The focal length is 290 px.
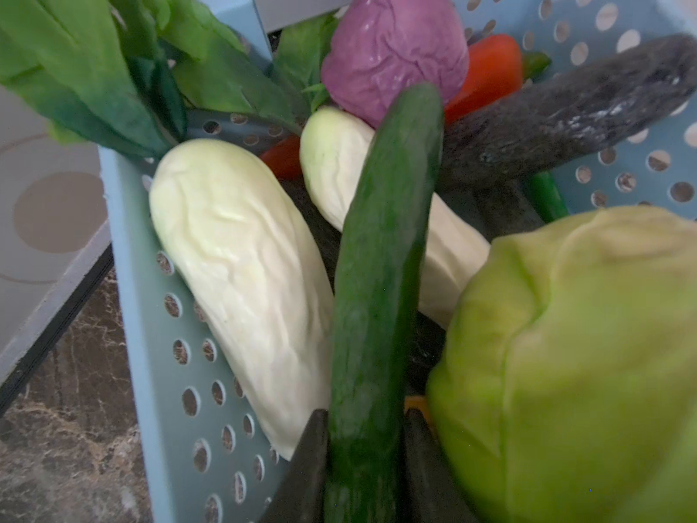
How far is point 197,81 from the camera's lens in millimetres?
114

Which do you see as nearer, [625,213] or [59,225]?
[625,213]

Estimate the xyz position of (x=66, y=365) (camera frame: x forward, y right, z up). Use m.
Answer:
(0.171, -0.157, -0.055)

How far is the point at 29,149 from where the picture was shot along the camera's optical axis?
180 millimetres

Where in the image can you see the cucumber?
(384, 253)

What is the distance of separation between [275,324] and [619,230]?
9.4 cm

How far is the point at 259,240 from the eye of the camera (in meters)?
0.094

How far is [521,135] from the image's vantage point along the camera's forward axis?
11.4 cm

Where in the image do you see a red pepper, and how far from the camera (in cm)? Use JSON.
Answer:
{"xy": [487, 72], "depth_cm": 14.0}

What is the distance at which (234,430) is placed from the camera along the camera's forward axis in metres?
0.107

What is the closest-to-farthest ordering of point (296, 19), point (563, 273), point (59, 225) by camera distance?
point (563, 273)
point (296, 19)
point (59, 225)

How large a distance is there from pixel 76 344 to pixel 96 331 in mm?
12

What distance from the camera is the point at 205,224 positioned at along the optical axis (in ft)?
0.304

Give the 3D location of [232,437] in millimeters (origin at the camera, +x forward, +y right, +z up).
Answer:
(105, -41, -58)

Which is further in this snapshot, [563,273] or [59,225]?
[59,225]

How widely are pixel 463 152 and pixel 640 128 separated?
0.062 meters

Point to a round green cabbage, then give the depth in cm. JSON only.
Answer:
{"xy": [627, 362], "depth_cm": 5.0}

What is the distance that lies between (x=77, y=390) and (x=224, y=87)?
0.561ft

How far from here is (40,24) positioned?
0.292 ft

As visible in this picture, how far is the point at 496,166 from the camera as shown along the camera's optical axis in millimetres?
123
